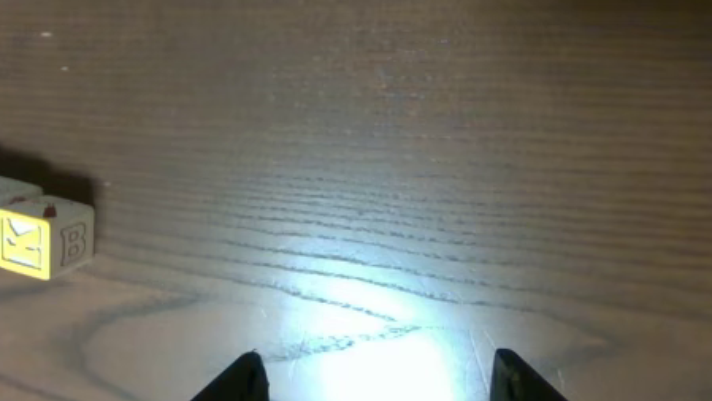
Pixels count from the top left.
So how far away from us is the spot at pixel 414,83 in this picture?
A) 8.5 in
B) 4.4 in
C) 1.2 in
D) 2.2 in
A
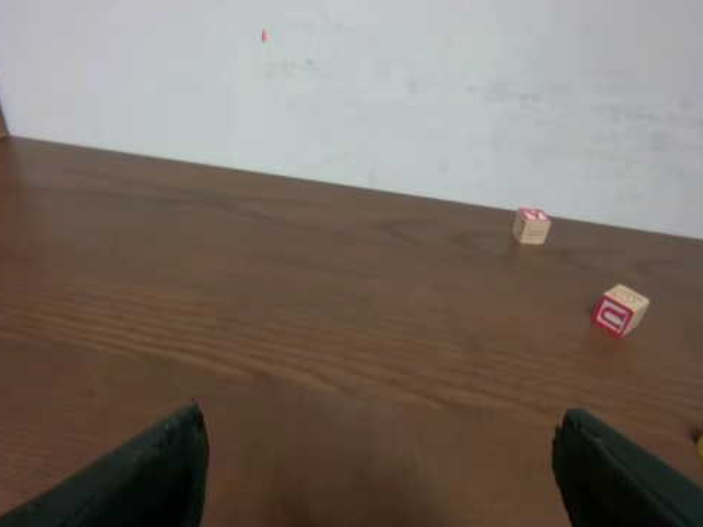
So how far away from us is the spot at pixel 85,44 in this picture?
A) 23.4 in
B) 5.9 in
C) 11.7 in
A
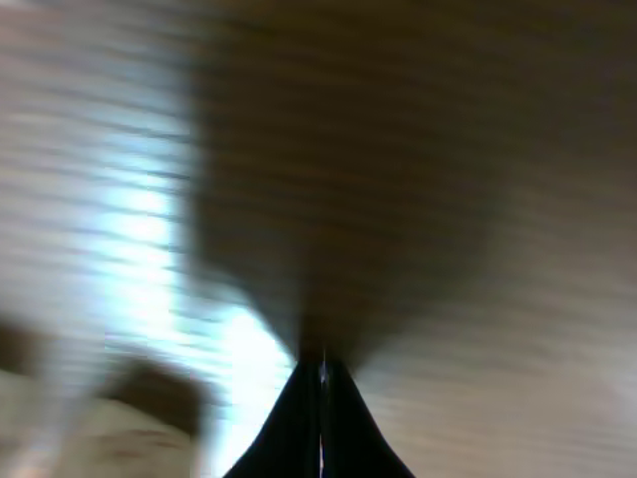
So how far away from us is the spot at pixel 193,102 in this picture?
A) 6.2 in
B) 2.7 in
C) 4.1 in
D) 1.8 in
B
